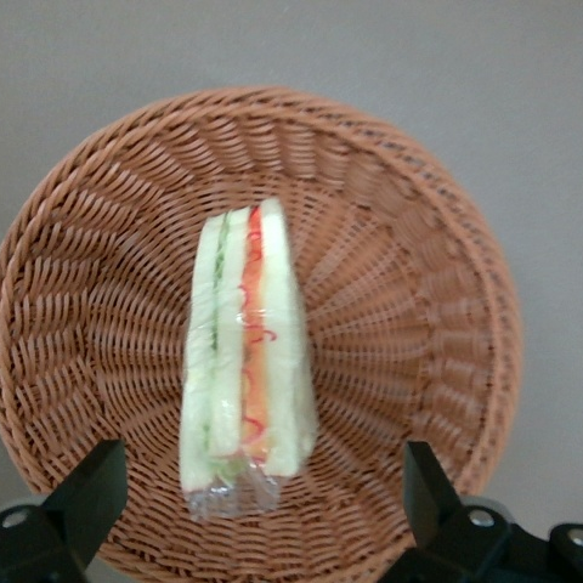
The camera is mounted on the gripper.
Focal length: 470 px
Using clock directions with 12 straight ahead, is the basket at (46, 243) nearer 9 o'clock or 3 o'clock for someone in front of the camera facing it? 3 o'clock
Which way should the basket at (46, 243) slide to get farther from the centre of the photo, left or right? left
